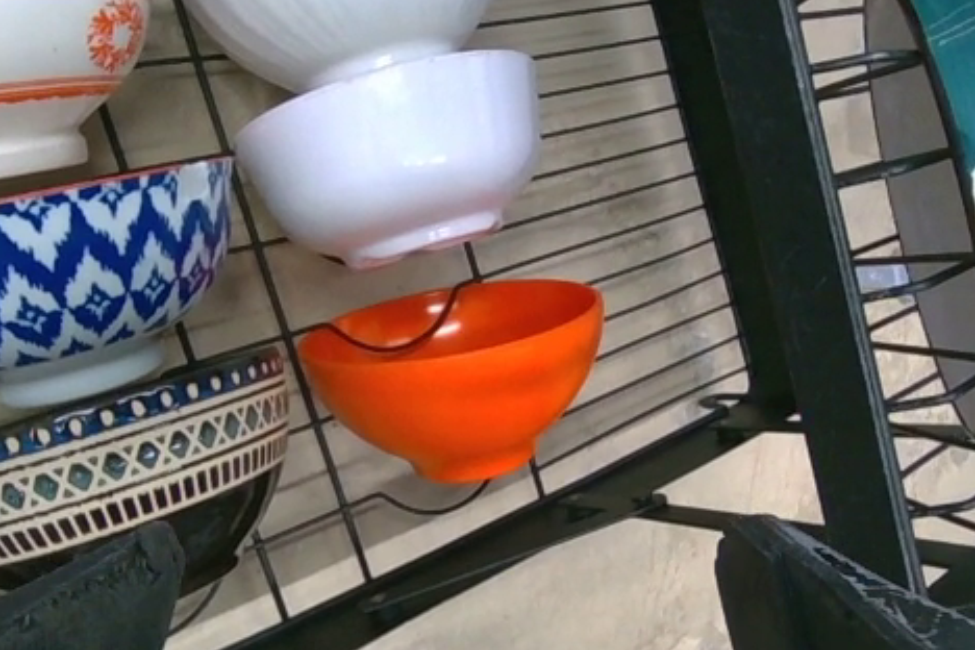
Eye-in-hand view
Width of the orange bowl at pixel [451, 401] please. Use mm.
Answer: Approx. 91 millimetres
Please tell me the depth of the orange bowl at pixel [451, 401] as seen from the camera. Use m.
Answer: Approx. 0.288 metres
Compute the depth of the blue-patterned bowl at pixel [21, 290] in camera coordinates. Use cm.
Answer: Approx. 21.2 centimetres
